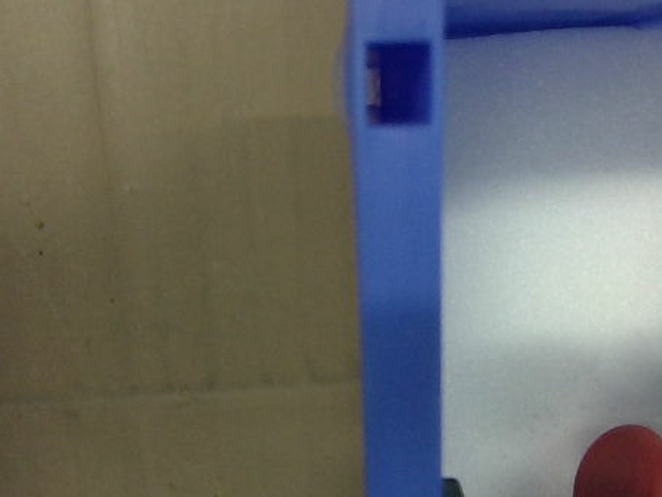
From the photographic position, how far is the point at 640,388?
291mm

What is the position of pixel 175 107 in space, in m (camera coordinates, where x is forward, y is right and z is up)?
(0.268, -0.060, 0.055)

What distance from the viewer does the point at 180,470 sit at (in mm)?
293

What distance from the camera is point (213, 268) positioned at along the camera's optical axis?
279 mm

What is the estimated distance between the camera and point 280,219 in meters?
0.276

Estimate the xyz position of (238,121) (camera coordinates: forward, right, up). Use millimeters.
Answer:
(269, -36, 50)

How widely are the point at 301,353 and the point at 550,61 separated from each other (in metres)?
0.156

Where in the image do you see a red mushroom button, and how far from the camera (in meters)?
(626,477), 0.277 meters

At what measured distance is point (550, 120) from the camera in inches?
10.60

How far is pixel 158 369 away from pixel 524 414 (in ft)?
0.524

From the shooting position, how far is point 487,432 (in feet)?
0.963

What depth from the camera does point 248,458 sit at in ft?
0.962

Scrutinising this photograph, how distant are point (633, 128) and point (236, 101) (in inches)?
6.30

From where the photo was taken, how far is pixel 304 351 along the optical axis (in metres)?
0.286

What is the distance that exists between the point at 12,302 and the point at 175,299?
0.065 meters
